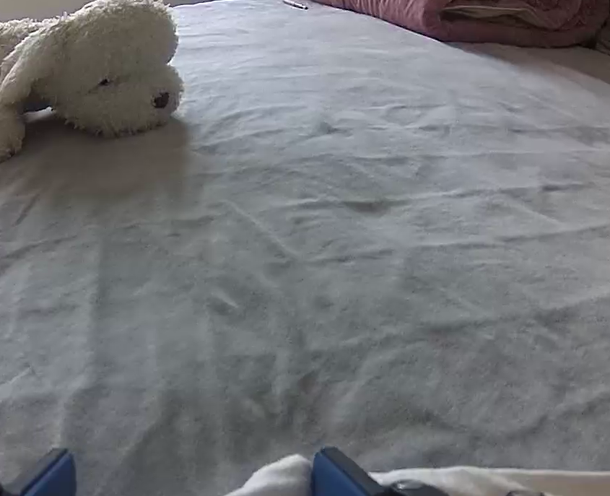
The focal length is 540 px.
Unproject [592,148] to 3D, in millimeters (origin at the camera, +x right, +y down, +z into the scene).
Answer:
(272, -100, 451)

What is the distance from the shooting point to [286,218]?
0.297m

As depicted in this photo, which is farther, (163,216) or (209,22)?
(209,22)

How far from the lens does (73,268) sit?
246mm

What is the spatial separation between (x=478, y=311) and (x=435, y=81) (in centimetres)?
42.7

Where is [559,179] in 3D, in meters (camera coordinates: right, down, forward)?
(0.195, -0.057, 0.377)

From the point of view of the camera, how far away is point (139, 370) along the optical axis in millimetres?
188

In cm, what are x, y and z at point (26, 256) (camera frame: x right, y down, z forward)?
(-14.4, 0.1, 25.5)

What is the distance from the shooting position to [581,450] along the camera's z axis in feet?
0.552

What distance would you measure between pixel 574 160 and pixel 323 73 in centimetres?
29.7

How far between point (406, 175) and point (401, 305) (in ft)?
0.479

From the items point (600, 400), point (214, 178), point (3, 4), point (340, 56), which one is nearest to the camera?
point (600, 400)

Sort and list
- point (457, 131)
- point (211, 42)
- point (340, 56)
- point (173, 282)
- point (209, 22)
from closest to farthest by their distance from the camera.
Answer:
point (173, 282) → point (457, 131) → point (340, 56) → point (211, 42) → point (209, 22)

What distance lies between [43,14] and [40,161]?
82.51 inches

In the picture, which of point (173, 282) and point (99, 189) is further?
point (99, 189)

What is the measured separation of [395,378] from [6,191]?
27.9cm

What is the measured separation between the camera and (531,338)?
219 mm

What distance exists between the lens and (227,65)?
632 mm

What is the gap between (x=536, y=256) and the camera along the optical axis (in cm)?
27.8

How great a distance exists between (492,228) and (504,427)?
148mm

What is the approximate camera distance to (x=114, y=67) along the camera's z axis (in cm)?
40.0

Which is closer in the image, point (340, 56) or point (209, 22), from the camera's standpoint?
point (340, 56)

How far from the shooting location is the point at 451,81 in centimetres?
59.5
